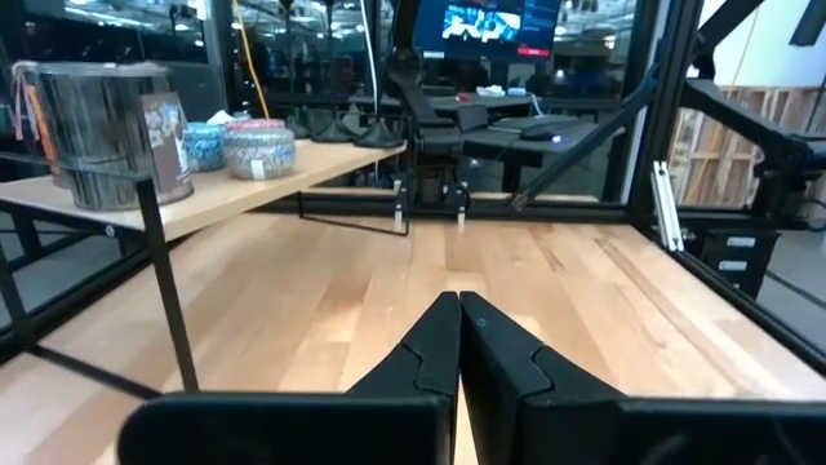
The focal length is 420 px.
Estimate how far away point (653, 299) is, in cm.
48.7
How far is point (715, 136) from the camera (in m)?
3.086
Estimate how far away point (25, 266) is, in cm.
230.7
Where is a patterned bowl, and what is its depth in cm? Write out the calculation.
Pixel: (260, 149)
Opposite edges: (225, 154), (294, 154)
Span in pixels = 294 - 225 = 69 px
Real span ≈ 5.9 cm
Distance from the camera = focal length × real span / span in pixels = 420 × 5.9 / 69 = 35.9 cm
